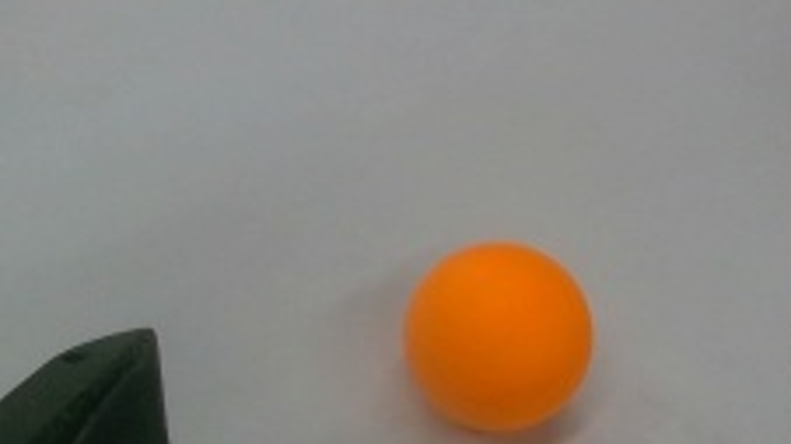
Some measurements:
(1) How wide is the orange ball from the gripper's point of view? Answer in m.
Solution: ~0.037 m
(2) Can you tell how far the orange ball is from the camera? Answer in m.
Solution: ~0.147 m
